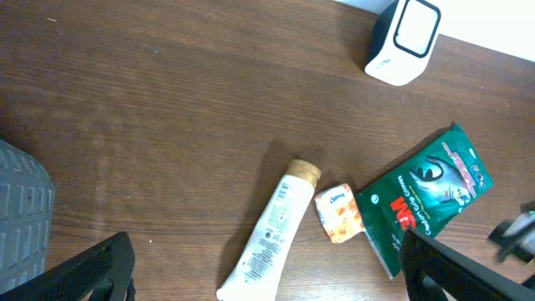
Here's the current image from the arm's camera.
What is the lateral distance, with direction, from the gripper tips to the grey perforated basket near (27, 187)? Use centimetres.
19.9 cm left

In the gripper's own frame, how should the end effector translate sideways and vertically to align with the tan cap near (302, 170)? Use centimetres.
4.7 cm right; 11.4 cm down

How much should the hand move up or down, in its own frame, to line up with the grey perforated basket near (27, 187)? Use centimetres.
5.3 cm down

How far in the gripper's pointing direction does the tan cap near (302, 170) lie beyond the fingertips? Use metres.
0.251 m

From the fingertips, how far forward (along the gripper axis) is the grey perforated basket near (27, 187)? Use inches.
4.5 in

